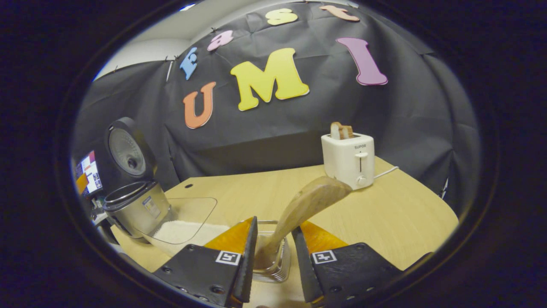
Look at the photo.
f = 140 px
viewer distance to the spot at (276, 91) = 20.3 inches
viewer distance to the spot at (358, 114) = 17.2 inches
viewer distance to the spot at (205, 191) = 22.9 inches
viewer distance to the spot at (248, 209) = 15.0 inches
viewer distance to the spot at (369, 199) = 11.5 inches
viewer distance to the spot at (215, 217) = 14.2 inches
